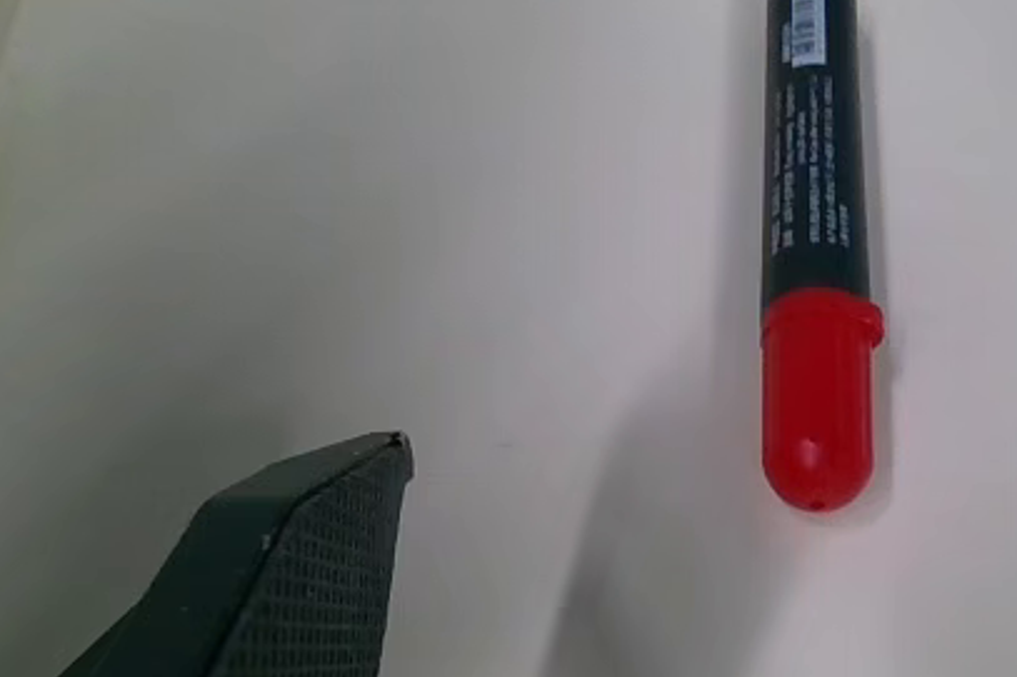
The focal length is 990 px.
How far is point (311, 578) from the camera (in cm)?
7.4
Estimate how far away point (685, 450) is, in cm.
14.0
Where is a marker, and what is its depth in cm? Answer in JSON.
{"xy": [818, 253], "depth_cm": 14.7}
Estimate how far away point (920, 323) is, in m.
0.157
